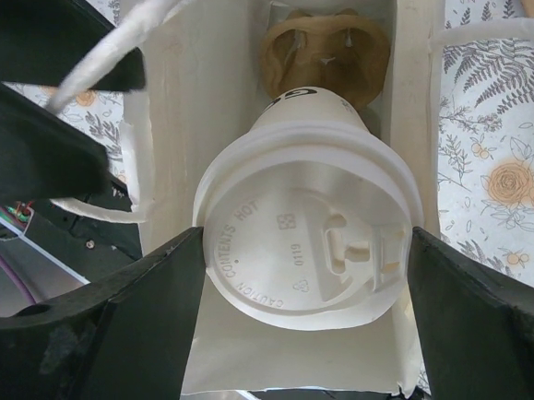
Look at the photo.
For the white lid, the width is 72 millimetres.
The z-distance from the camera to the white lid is 136 millimetres.
